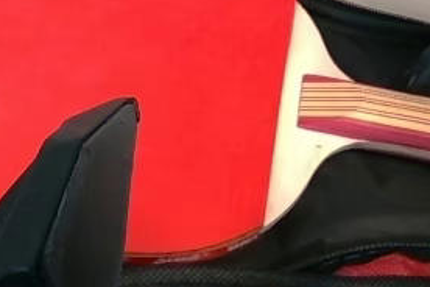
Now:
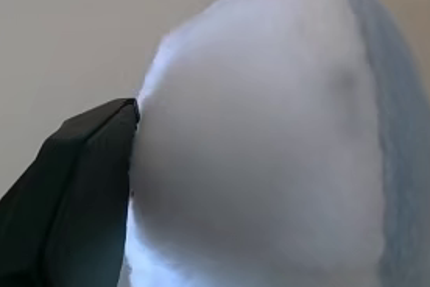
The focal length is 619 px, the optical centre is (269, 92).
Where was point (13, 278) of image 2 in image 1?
on the gripper
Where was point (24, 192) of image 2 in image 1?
on the gripper
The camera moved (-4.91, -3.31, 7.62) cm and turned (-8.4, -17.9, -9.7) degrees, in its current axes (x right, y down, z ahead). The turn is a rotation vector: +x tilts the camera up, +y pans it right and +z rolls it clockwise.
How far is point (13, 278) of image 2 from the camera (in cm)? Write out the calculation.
In image 1: it moves with the camera, so can't triangulate
Depth by eye ≈ 7.6 cm
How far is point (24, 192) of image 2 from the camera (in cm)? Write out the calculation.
In image 1: it moves with the camera, so can't triangulate
Depth by eye ≈ 8.8 cm
